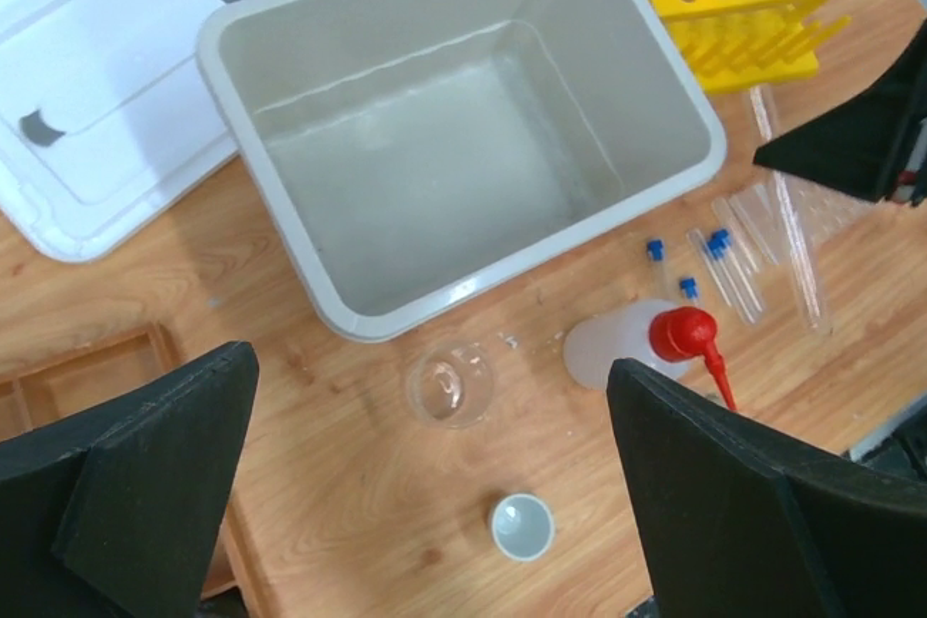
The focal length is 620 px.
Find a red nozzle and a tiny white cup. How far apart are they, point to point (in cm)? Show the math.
Red nozzle: at (682, 326), depth ≈ 37.2 cm
Tiny white cup: at (523, 519), depth ≈ 44.5 cm
Difference in the image plane ≈ 16.8 cm
Depth difference = 44.5 - 37.2 = 7.3 cm
Straight-line distance = √(difference in the image plane² + depth difference²) = √(16.8² + 7.3²) = 18.3 cm
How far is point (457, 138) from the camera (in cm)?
52.3
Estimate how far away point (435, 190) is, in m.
0.51
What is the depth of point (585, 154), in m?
0.52
